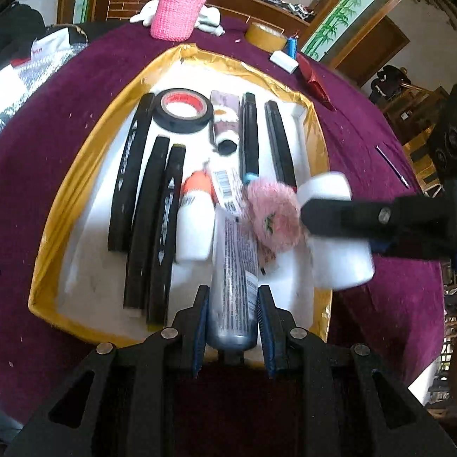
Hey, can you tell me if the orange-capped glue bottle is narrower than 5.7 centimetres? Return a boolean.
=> true
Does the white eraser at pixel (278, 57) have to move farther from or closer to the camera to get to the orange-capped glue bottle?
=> closer
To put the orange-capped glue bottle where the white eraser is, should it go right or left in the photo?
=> right
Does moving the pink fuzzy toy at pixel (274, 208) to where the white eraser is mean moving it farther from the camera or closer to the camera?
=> farther
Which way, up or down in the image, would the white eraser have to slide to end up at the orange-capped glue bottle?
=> down
